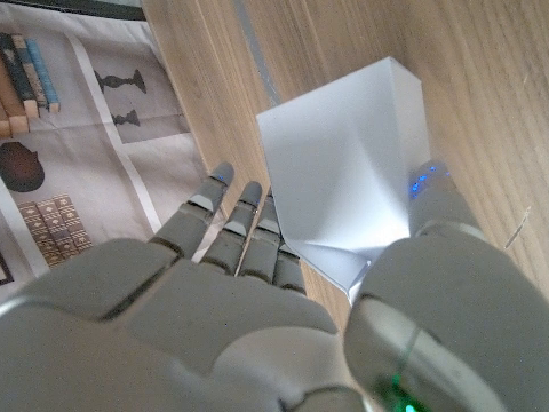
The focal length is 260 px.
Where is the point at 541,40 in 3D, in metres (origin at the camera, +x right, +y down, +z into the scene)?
(0.180, -0.102, 0.167)

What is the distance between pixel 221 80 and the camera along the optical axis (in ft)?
1.39

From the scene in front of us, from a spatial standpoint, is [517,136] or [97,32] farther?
[97,32]

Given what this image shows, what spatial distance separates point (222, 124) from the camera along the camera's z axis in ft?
1.49

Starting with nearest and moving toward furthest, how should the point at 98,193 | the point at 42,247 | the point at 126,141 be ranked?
the point at 42,247
the point at 98,193
the point at 126,141

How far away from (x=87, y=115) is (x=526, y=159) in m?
0.59

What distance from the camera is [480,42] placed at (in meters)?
0.19

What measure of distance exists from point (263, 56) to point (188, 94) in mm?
221

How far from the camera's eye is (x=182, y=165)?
0.54 m

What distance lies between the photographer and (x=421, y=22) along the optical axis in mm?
212

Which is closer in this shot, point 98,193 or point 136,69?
point 98,193

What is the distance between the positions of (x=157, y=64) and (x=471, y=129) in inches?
22.57

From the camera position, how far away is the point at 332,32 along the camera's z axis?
269 millimetres

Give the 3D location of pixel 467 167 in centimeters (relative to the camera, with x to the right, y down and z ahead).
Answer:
(16.8, -3.0, 21.5)

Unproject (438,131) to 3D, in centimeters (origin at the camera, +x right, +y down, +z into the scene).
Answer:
(14.7, -6.1, 22.3)

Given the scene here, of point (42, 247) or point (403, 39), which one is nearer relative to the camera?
point (403, 39)

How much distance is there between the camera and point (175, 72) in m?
0.52

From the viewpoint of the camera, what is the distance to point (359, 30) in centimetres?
24.9

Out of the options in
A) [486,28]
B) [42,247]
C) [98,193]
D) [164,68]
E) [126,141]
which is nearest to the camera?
[486,28]

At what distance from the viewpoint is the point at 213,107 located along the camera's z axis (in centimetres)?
45.9

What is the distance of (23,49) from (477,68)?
1.980ft

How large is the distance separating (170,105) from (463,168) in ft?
1.73

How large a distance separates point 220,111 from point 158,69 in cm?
20.9
